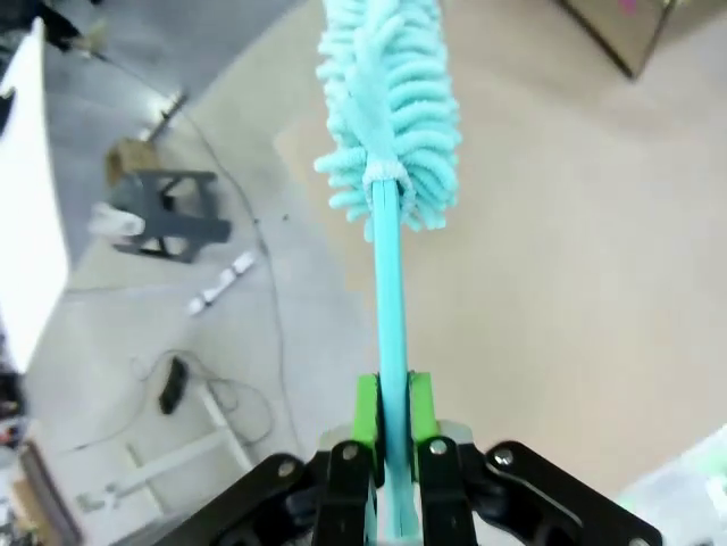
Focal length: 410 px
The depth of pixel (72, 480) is 266 centimetres.
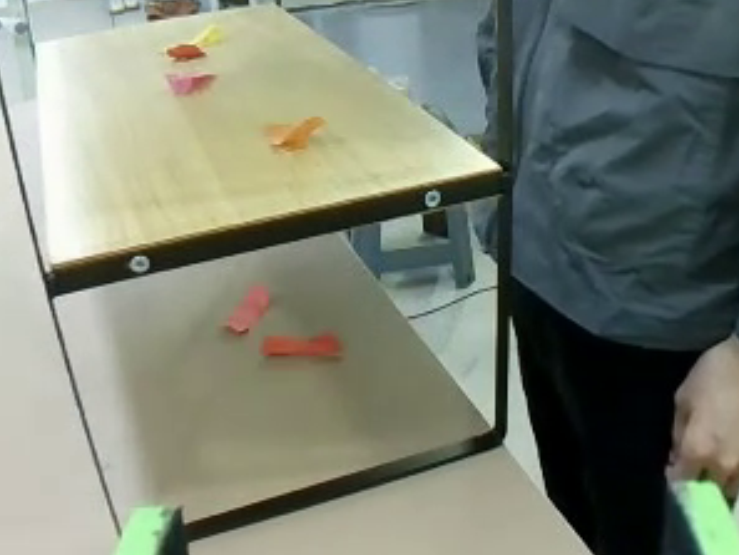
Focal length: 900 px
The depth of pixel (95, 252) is 35 centimetres.
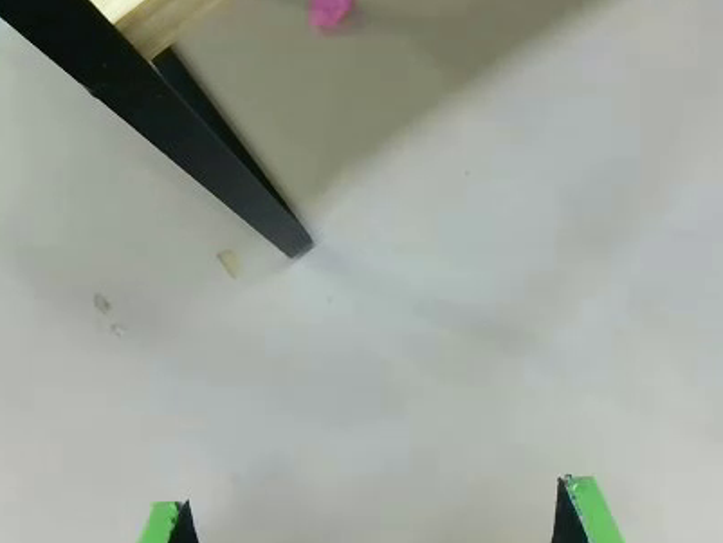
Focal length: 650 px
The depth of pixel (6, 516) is 25 centimetres.
